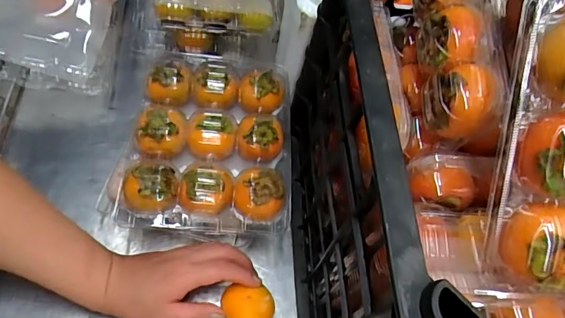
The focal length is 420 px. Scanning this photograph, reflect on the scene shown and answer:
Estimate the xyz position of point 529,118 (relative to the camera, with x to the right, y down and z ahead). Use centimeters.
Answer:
(14.0, -2.3, 24.0)

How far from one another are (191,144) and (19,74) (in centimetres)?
23.8

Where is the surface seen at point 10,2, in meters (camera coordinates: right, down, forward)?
(-0.336, -0.193, 0.523)

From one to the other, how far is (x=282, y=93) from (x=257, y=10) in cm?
13.5

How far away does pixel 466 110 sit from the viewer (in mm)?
296

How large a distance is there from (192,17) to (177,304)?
355 millimetres

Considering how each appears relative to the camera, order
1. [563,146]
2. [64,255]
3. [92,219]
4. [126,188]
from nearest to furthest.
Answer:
[563,146]
[64,255]
[126,188]
[92,219]

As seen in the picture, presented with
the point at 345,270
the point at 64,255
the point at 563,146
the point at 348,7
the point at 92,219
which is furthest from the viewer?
the point at 92,219

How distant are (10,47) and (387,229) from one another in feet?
1.595

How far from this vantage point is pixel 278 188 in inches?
17.10

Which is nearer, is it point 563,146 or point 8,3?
point 563,146

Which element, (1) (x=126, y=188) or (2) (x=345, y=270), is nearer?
(2) (x=345, y=270)

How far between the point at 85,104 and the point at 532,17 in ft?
1.639

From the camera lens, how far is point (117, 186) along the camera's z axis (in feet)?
1.492

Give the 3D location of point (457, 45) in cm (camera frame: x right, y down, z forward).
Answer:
(13.2, -8.6, 31.9)

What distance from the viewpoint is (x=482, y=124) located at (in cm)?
29.6

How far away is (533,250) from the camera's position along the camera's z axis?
231 millimetres

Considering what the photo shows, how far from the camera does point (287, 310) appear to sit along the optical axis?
46.2cm

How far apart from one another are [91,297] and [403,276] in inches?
12.28

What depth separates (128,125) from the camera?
548mm

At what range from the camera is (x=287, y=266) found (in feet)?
1.613

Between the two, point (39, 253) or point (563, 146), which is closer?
point (563, 146)

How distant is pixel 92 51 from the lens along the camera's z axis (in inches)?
20.99
